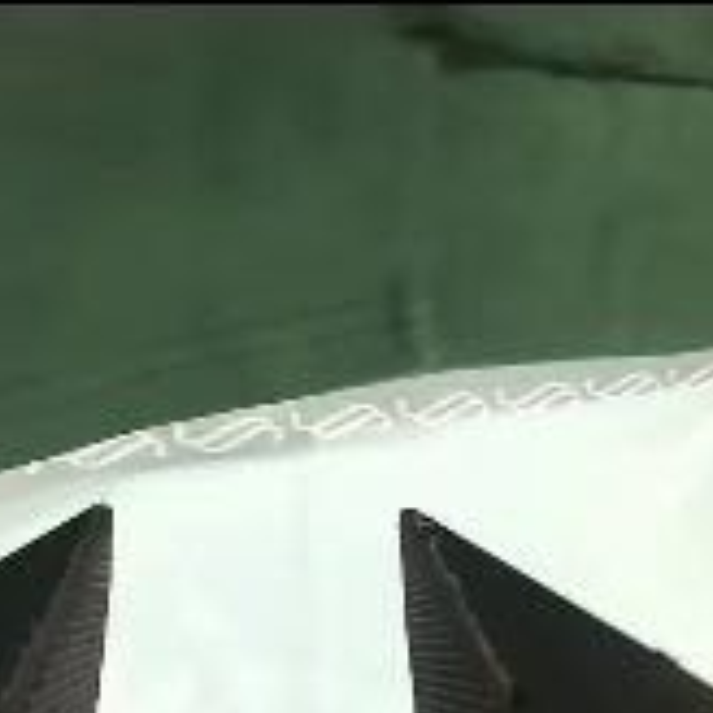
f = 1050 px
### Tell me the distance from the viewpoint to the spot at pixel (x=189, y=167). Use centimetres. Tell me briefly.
The camera sees the spot at pixel (x=189, y=167) at a depth of 26.8 centimetres.

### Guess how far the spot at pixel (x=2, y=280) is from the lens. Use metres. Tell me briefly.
The distance between the lens and the spot at pixel (x=2, y=280) is 0.249 metres.

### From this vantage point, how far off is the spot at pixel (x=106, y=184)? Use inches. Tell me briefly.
The distance between the lens and the spot at pixel (x=106, y=184) is 10.2 inches.

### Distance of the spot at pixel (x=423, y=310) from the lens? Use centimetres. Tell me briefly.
The spot at pixel (x=423, y=310) lies at roughly 30.6 centimetres from the camera.

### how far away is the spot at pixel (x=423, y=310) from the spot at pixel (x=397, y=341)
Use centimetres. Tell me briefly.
Straight-line distance, the spot at pixel (x=397, y=341) to the spot at pixel (x=423, y=310): 1.2 centimetres.

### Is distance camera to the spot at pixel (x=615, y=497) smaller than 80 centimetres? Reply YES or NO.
YES

